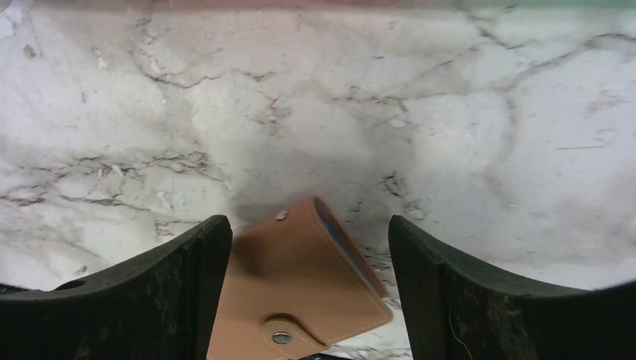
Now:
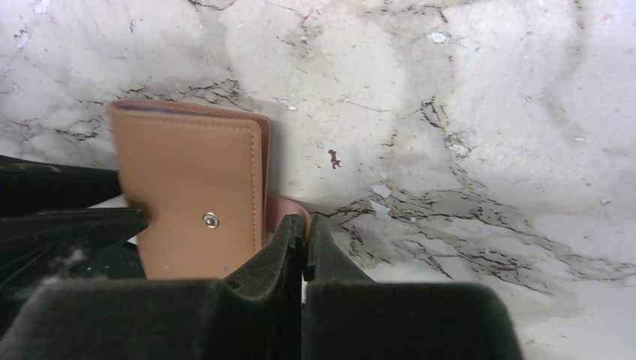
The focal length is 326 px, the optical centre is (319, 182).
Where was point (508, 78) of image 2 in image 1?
[457, 158]
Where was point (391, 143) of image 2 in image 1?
[357, 209]
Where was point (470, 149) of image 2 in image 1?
[426, 213]
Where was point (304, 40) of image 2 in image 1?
[274, 120]
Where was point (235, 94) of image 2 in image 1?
[203, 165]
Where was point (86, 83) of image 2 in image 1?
[29, 150]
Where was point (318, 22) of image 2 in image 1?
[287, 105]
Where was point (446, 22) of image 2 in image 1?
[405, 111]
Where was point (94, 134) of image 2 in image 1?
[41, 200]
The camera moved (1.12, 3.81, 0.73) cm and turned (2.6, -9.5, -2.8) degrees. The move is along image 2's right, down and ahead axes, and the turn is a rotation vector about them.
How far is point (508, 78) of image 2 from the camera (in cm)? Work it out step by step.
Same point in image 1: (457, 158)
Lens distortion: small
Without the rotation = (457, 158) rotated by (-2.6, 9.5, 2.8) degrees = (527, 180)
Parallax in y = 180 - 78 = 102 px
Pixels from centre = 180 - 182 = -2 px
Depth = (focal length · move down - pixels from centre · move ahead) / parallax = (326 · 3.81 - (-2) · 0.73) / 102 = (1242.06 - (-1.46)) / 102 = 1243.52 / 102 = 12.2 cm
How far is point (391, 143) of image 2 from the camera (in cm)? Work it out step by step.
Same point in image 1: (357, 209)
Lens distortion: small
Without the rotation = (357, 209) rotated by (-2.6, 9.5, 2.8) degrees = (412, 228)
Parallax in y = 228 - 143 = 85 px
Pixels from centre = 228 - 182 = 46 px
Depth = (focal length · move down - pixels from centre · move ahead) / parallax = (326 · 3.81 - 46 · 0.73) / 85 = (1242.06 - 33.58) / 85 = 1208.48 / 85 = 14.2 cm
